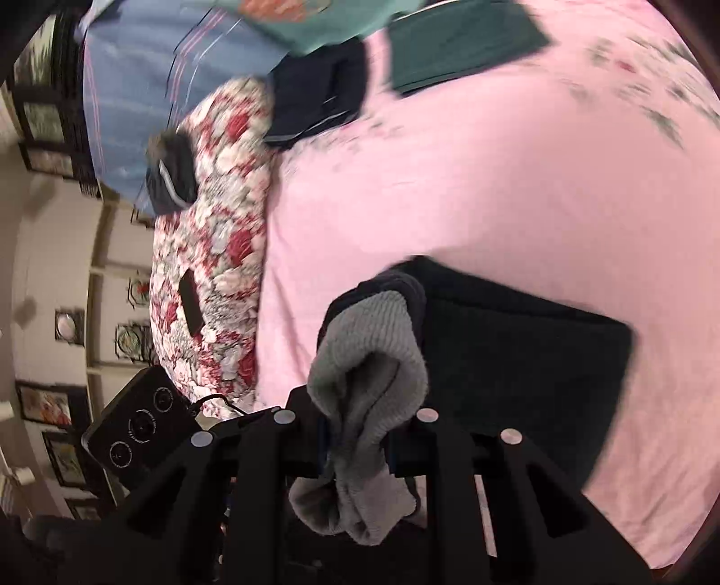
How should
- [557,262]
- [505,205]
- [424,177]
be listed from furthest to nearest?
[424,177]
[505,205]
[557,262]

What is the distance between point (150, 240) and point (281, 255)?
211.8cm

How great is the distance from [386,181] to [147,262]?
229.4 centimetres

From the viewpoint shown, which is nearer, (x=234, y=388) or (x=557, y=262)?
(x=557, y=262)

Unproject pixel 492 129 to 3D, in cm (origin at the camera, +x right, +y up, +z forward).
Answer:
(15.7, 19.0, 25.1)

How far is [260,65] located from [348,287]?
56.1 centimetres

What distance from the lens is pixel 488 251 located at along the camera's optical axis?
10.10 inches

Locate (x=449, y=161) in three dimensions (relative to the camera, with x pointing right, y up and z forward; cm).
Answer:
(11.1, 15.9, 29.1)

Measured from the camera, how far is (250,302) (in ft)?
1.775

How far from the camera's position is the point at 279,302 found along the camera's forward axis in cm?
49.4

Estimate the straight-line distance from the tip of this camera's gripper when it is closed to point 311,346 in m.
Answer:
0.304

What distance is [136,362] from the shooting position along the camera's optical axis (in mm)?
1694

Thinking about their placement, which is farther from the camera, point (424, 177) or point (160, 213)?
point (160, 213)

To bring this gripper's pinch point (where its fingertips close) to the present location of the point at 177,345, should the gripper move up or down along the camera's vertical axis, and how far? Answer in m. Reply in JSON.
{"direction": "down", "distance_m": 0.091}

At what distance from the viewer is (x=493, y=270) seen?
252 mm

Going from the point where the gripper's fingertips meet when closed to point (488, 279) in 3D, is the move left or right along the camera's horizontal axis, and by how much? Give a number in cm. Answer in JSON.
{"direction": "right", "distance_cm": 13.1}

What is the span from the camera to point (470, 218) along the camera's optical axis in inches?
10.69

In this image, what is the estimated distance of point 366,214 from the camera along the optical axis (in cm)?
37.4

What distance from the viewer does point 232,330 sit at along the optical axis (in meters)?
0.512

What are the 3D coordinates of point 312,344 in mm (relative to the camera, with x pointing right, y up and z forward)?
(-69, -78, 423)

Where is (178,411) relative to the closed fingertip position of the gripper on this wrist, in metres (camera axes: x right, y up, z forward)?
(-0.111, -0.036, 0.006)

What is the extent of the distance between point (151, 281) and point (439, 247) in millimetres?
841

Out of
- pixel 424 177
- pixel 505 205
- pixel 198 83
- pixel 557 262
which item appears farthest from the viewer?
pixel 198 83

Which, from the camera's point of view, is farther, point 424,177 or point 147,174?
point 147,174

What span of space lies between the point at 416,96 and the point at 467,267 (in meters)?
0.265

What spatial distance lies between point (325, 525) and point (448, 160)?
1.147ft

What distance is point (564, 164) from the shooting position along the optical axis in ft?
0.648
